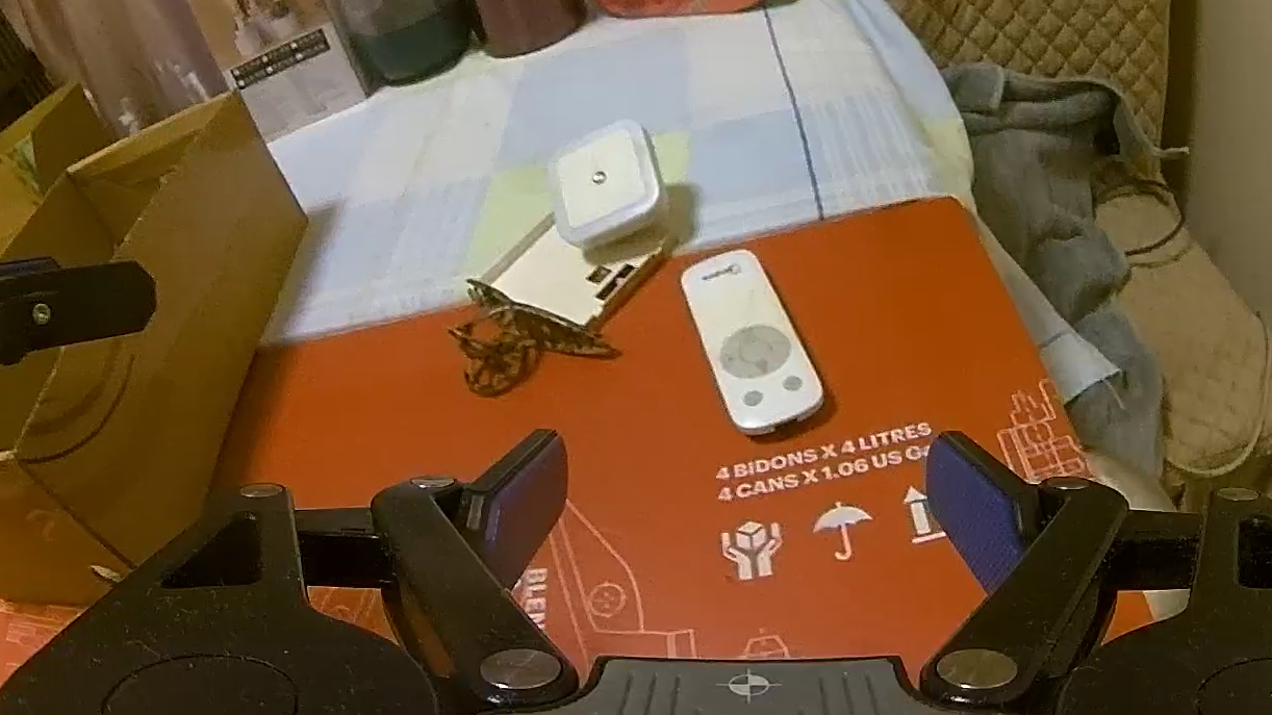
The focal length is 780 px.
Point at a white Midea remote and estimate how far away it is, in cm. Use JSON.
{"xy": [769, 385], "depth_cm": 33.5}
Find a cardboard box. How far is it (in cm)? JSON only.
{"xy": [260, 5], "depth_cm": 60.2}
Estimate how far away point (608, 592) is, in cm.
28.8
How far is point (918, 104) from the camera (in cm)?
53.2
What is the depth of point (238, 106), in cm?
47.1
